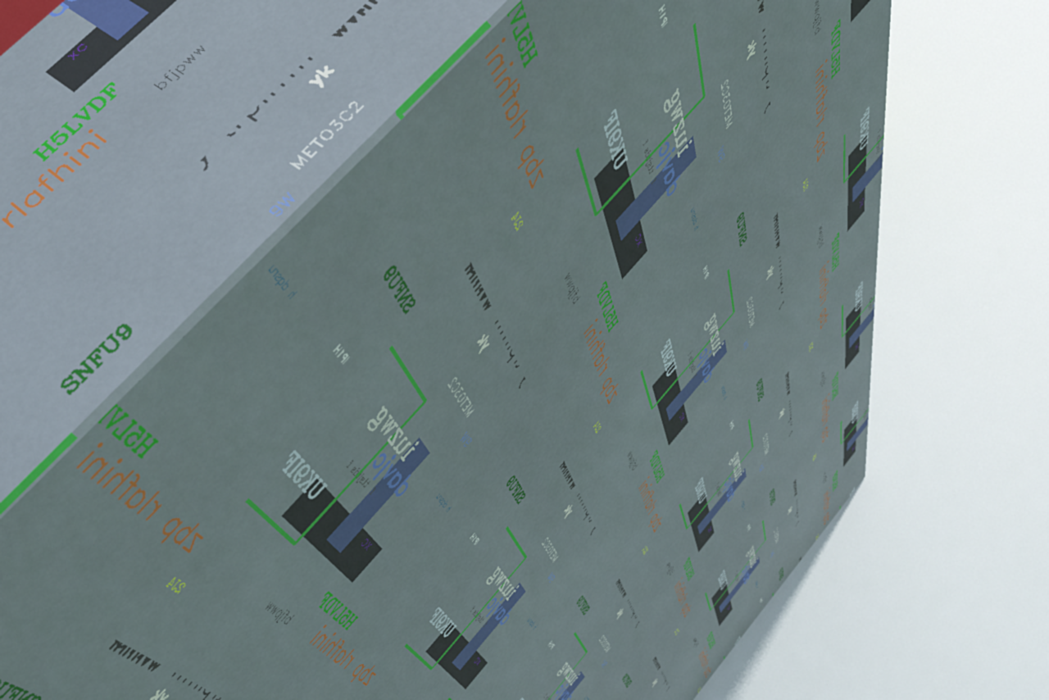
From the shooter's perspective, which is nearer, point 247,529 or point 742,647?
point 247,529

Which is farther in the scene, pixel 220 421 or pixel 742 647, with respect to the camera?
pixel 742 647

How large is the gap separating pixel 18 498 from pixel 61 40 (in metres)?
0.066

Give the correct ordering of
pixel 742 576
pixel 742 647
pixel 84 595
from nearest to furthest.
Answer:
pixel 84 595 → pixel 742 576 → pixel 742 647

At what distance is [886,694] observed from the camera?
0.374 metres

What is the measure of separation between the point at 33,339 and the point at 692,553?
20.6 centimetres

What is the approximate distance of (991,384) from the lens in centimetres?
41.7

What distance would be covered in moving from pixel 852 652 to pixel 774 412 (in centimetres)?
12.8

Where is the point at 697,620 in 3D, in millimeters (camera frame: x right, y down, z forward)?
(50, 78, 340)

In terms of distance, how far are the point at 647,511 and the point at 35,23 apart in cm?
163.9

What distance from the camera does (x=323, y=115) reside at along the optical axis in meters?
0.137

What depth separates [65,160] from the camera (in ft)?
0.469

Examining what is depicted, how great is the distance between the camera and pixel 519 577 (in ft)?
0.745

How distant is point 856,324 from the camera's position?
309mm

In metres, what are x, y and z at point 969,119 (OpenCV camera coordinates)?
(0.179, -0.093, 0.474)

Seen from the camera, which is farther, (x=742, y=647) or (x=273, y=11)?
(x=742, y=647)

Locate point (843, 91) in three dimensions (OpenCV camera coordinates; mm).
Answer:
(61, -49, 226)

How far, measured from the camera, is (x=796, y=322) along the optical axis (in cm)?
27.4

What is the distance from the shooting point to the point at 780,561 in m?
0.380

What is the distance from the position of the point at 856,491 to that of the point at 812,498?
47mm

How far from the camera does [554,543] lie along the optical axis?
232 millimetres

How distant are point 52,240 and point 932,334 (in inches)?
14.10

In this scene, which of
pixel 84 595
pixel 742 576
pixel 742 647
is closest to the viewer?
pixel 84 595
